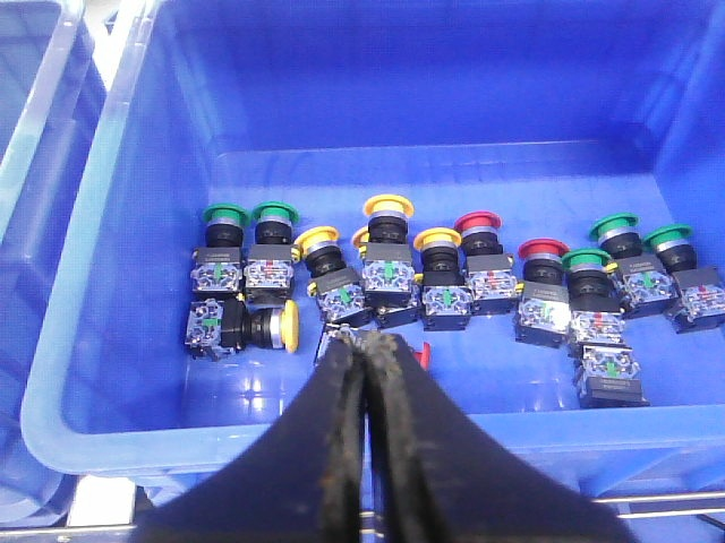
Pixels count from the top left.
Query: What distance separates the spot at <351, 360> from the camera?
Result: 0.102 m
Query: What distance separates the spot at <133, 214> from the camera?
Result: 0.318 m
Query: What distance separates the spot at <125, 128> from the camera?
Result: 0.314 m
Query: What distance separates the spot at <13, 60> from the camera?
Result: 0.421 m
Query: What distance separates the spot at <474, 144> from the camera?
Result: 0.521 m
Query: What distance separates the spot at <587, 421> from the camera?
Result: 0.227 m
